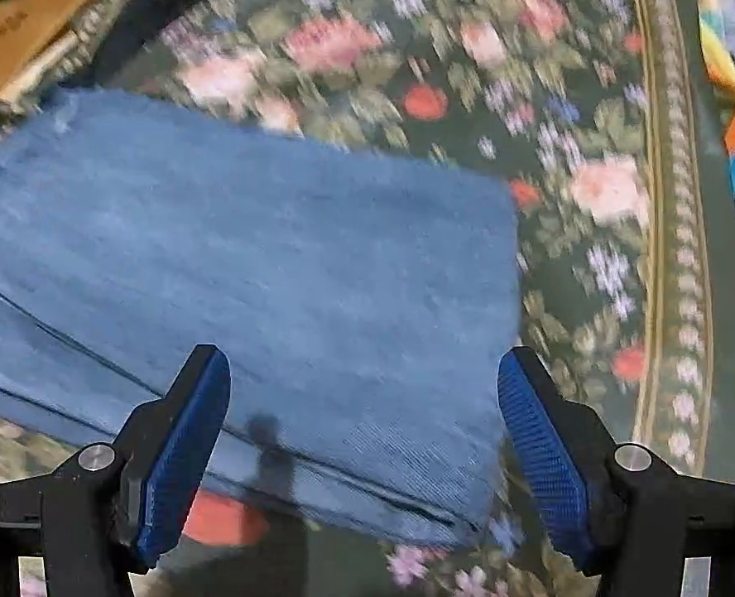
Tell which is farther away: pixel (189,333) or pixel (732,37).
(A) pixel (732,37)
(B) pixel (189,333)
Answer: (A) pixel (732,37)
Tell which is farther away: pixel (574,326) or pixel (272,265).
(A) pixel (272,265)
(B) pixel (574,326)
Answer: (B) pixel (574,326)
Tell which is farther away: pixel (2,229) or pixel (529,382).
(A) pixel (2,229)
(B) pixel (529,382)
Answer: (A) pixel (2,229)
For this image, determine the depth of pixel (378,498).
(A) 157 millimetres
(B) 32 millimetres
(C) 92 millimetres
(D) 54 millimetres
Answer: (A) 157 millimetres
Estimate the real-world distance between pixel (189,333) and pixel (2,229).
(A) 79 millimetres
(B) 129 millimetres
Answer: (B) 129 millimetres
